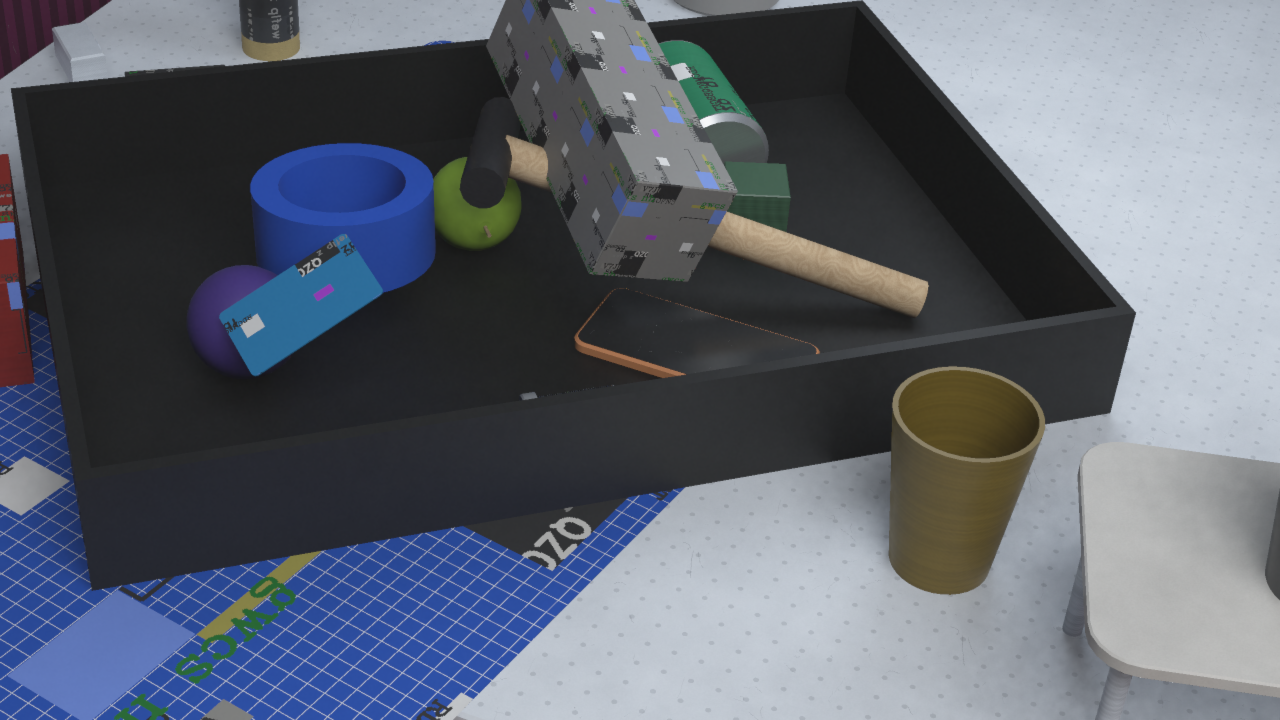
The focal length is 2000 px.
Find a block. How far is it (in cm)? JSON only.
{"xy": [79, 53], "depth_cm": 143.2}
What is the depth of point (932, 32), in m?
1.59
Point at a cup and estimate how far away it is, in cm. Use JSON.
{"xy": [953, 491], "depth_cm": 101.9}
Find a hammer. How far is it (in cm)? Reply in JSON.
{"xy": [731, 236], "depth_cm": 123.7}
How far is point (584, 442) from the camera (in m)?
1.09
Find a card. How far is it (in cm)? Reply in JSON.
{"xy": [300, 304], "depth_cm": 112.4}
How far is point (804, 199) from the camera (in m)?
1.38
